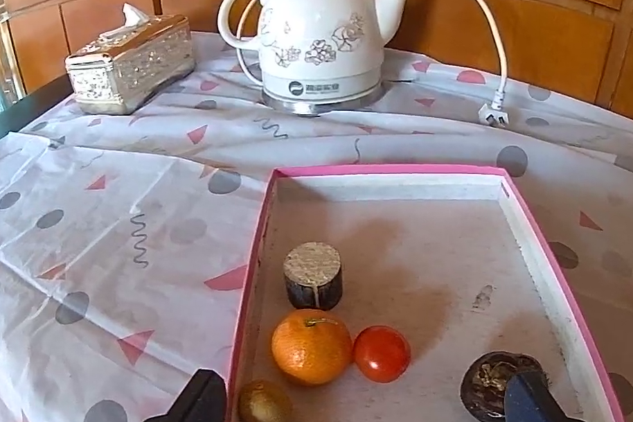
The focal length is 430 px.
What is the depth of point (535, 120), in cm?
47.3
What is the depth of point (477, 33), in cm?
48.4
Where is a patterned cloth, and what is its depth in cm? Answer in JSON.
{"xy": [77, 258], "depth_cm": 28.7}
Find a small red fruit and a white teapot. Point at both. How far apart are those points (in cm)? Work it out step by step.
Small red fruit: at (381, 352), depth ≈ 20.9 cm
White teapot: at (323, 33), depth ≈ 40.2 cm
Offset across the image ≈ 28.7 cm
Depth offset = 40.2 − 20.9 = 19.3 cm
Distance = √(offset across the image² + depth offset²) = √(28.7² + 19.3²) = 34.6 cm
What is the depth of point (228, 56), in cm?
59.3
